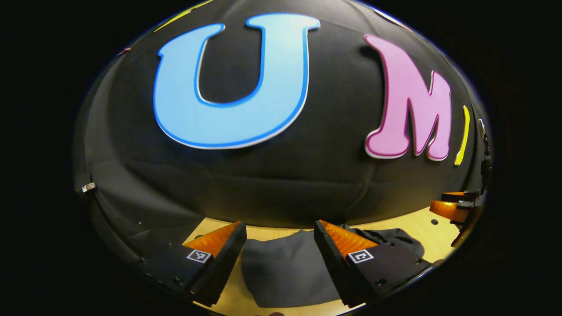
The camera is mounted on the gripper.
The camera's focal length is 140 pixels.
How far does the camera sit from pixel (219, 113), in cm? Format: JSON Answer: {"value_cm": 19.8}
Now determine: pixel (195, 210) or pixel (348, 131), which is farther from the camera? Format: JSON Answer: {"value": "pixel (195, 210)"}
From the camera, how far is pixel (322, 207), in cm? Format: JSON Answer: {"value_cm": 29.9}
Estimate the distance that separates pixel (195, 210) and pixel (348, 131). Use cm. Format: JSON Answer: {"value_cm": 50.0}
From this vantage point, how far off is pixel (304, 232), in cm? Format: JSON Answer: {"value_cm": 36.0}
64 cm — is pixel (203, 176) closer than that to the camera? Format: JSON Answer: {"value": true}
